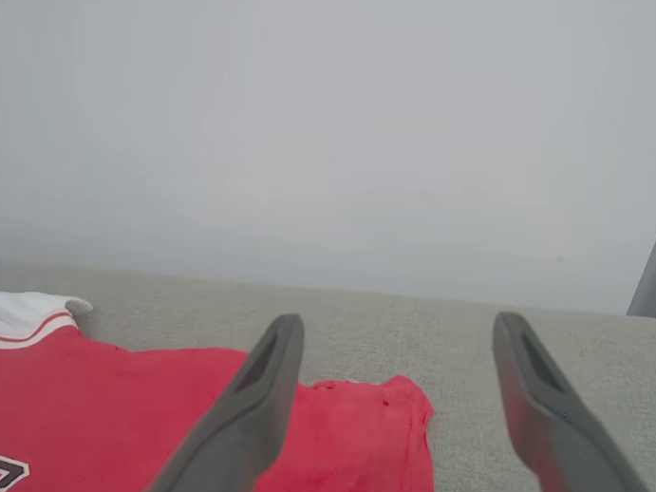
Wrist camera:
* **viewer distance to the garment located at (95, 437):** 29.4 cm
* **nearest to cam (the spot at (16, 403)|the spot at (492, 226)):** the spot at (16, 403)
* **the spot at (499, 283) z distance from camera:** 56.5 cm
